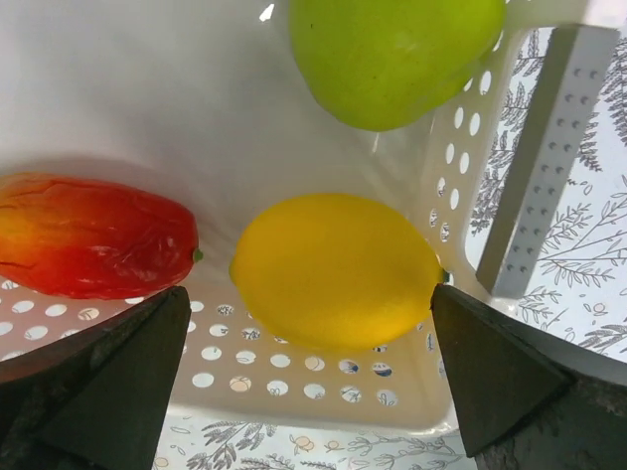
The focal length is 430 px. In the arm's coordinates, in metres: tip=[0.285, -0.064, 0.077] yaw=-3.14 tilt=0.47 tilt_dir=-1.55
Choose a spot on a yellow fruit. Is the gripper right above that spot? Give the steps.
Yellow fruit: at (335, 270)
Going straight down, the gripper lands at: (310, 282)
Error right in the image ≈ 0.009 m
Error up in the image ≈ 0.006 m
Image right, in the arm's axes = (cos(yaw), sin(yaw)) = (cos(-3.14), sin(-3.14)) = (-1.000, -0.002)
Image up, in the arm's axes = (-sin(yaw), cos(yaw)) = (0.002, -1.000)
Move = error right × image right + error up × image up = 0.009 × (-1.000, -0.002) + 0.006 × (0.002, -1.000) = (-0.009, -0.006) m
Target = tip + move = (0.285, -0.064) + (-0.009, -0.006) = (0.276, -0.070) m
Length of the move = √((-0.009)² + (-0.006)²) = 0.011 m
Lined up (within 0.02 m)? 0.011 < 0.02, so yes
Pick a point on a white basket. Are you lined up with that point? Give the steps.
White basket: at (58, 84)
Going straight down, the gripper lands at: (310, 282)
Error right in the image ≈ -0.111 m
Error up in the image ≈ 0.068 m
Image right, in the arm's axes = (cos(yaw), sin(yaw)) = (cos(-3.14), sin(-3.14)) = (-1.000, -0.002)
Image up, in the arm's axes = (-sin(yaw), cos(yaw)) = (0.002, -1.000)
Move = error right × image right + error up × image up = -0.111 × (-1.000, -0.002) + 0.068 × (0.002, -1.000) = (0.111, -0.068) m
Target = tip + move = (0.285, -0.064) + (0.111, -0.068) = (0.396, -0.132) m
Length of the move = √(0.111² + (-0.068)²) = 0.130 m
Lined up (within 0.02 m)? 0.130 ≥ 0.02, so no
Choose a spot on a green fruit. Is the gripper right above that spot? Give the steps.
Green fruit: at (388, 54)
Going straight down, the gripper lands at: (310, 282)
Error right in the image ≈ 0.024 m
Error up in the image ≈ 0.077 m
Image right, in the arm's axes = (cos(yaw), sin(yaw)) = (cos(-3.14), sin(-3.14)) = (-1.000, -0.002)
Image up, in the arm's axes = (-sin(yaw), cos(yaw)) = (0.002, -1.000)
Move = error right × image right + error up × image up = 0.024 × (-1.000, -0.002) + 0.077 × (0.002, -1.000) = (-0.024, -0.077) m
Target = tip + move = (0.285, -0.064) + (-0.024, -0.077) = (0.261, -0.141) m
Length of the move = √((-0.024)² + (-0.077)²) = 0.081 m
Lined up (within 0.02 m)? 0.081 ≥ 0.02, so no
